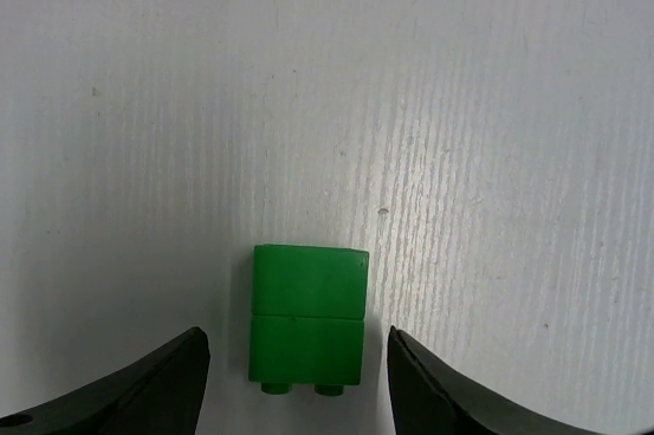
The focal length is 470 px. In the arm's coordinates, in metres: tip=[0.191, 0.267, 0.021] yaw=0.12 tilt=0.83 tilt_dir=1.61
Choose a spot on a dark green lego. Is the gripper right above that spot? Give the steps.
Dark green lego: at (309, 290)
Spot straight below the gripper: (296, 339)
Gap right in the picture ≈ 0.003 m
Gap up in the picture ≈ 0.017 m
Picture right, in the arm's axes = (cos(yaw), sin(yaw)) = (cos(0.12), sin(0.12)) = (0.993, 0.120)
Picture up, in the arm's axes = (-sin(yaw), cos(yaw)) = (-0.120, 0.993)
Move = gap right × picture right + gap up × picture up = 0.003 × (0.993, 0.120) + 0.017 × (-0.120, 0.993) = (0.001, 0.017) m
New position = tip + move = (0.191, 0.267) + (0.001, 0.017) = (0.192, 0.284) m
Distance to move = √(0.001² + 0.017²) = 0.017 m
Lined up (within 0.02 m)? 0.017 < 0.02, so yes
